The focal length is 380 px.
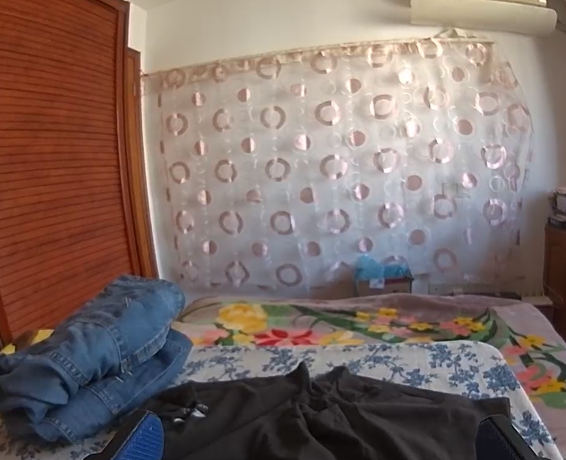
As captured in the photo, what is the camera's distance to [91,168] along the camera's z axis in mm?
1216

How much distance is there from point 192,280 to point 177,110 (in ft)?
3.637

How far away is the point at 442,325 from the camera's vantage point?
1204 mm

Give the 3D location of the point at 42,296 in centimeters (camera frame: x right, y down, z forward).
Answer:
(-71.4, 15.7, 94.3)

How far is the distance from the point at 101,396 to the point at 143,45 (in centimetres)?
260.1

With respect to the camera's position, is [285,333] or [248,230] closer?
[285,333]

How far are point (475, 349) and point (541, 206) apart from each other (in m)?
1.889

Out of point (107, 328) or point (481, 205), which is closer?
point (107, 328)

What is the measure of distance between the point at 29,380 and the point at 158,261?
7.266 ft

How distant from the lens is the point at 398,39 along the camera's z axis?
194.3cm

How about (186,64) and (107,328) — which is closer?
(107,328)

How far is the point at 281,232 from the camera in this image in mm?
2245

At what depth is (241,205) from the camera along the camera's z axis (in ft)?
7.481

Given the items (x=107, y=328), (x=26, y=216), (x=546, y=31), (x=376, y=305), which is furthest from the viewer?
(x=546, y=31)

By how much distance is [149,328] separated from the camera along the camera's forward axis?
44.7cm

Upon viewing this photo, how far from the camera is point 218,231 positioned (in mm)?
2336

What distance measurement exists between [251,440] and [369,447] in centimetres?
11.2

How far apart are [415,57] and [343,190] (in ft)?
2.964

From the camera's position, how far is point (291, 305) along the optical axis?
1486mm

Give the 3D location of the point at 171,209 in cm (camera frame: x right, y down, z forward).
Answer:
(-72.0, -15.1, 238.9)

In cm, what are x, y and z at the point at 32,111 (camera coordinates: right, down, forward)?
(-75.8, -40.0, 93.2)

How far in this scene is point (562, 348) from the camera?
89.5 centimetres

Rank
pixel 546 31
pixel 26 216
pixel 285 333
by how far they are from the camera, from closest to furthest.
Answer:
pixel 26 216 < pixel 285 333 < pixel 546 31
